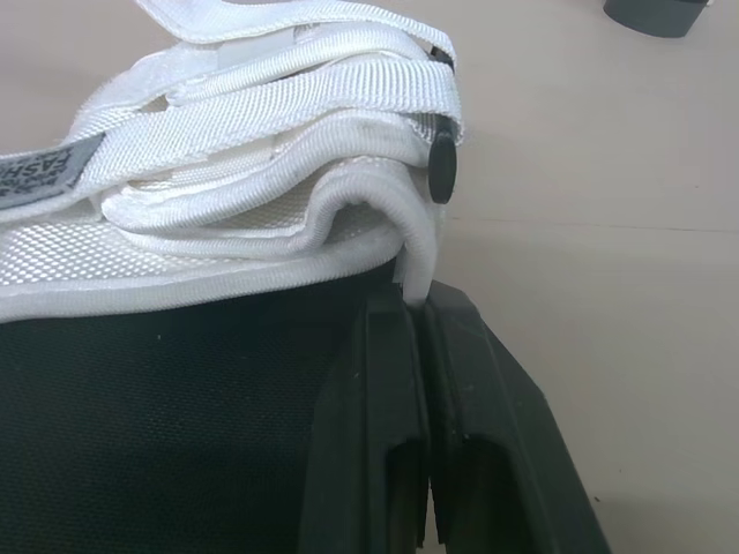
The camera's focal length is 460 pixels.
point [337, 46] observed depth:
10 cm
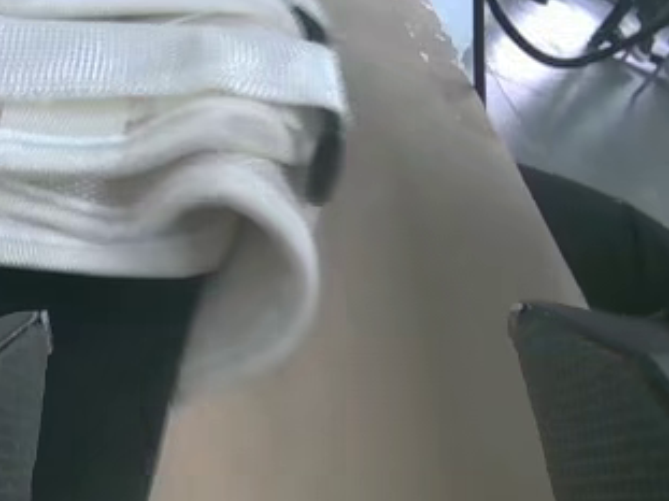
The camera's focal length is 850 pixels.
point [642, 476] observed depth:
8 cm
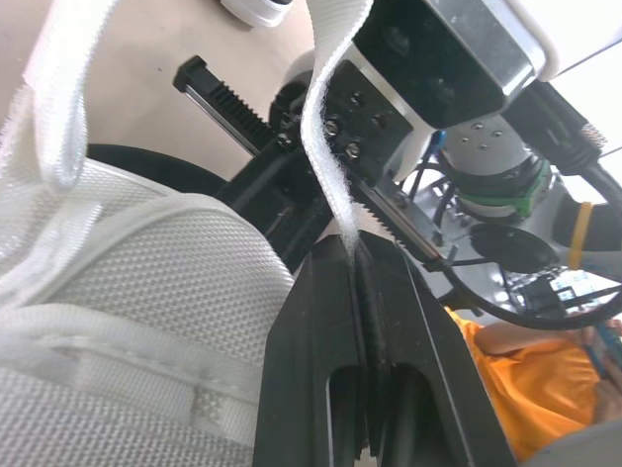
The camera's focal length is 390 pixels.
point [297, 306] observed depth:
7 cm
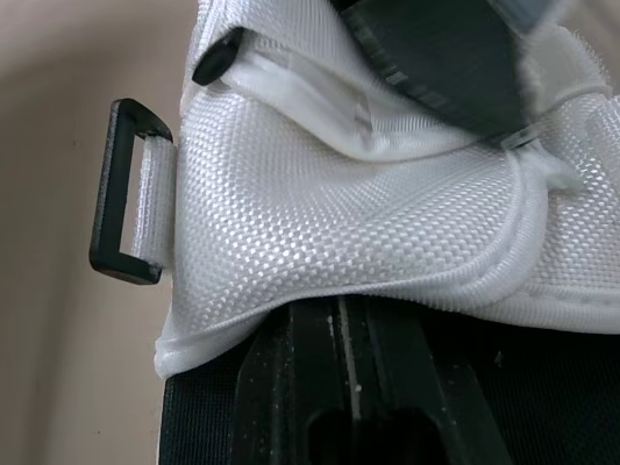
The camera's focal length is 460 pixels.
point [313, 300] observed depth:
6 cm
